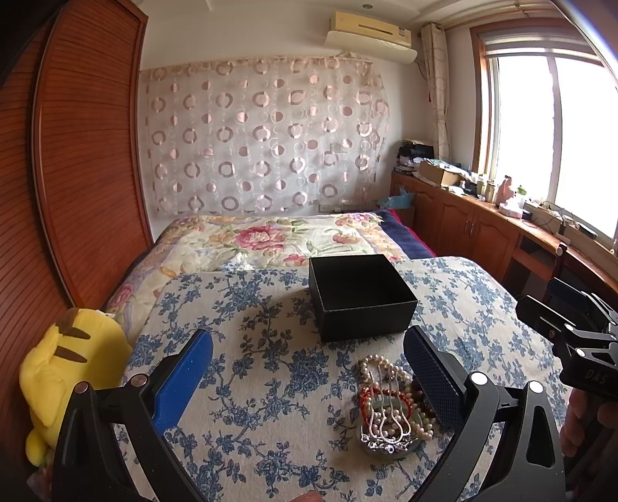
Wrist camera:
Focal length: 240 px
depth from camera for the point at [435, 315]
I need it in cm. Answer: Approximately 33.7 cm
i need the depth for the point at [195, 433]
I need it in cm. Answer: Approximately 17.5 cm
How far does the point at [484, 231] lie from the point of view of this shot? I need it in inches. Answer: Approximately 47.3 in
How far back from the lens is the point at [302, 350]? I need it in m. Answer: Approximately 0.286 m
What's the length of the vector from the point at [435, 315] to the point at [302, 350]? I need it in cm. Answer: Approximately 22.0 cm
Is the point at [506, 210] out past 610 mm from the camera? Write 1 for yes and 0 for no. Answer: 1
